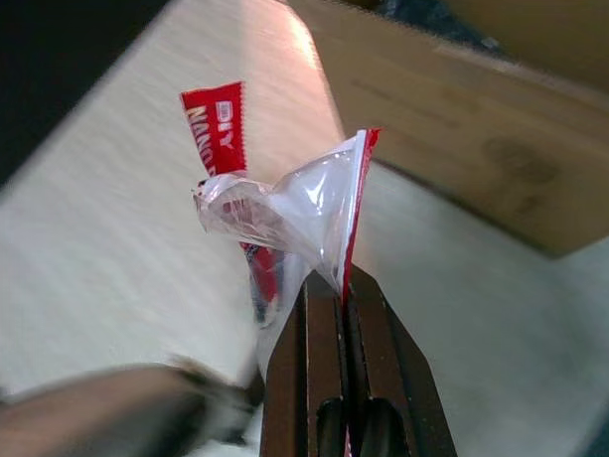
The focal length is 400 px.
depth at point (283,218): 114mm
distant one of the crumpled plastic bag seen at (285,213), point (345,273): The crumpled plastic bag seen at (285,213)
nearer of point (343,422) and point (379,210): Point (343,422)
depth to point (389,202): 682mm
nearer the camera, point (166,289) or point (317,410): Point (317,410)
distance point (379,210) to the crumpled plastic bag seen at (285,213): 583mm
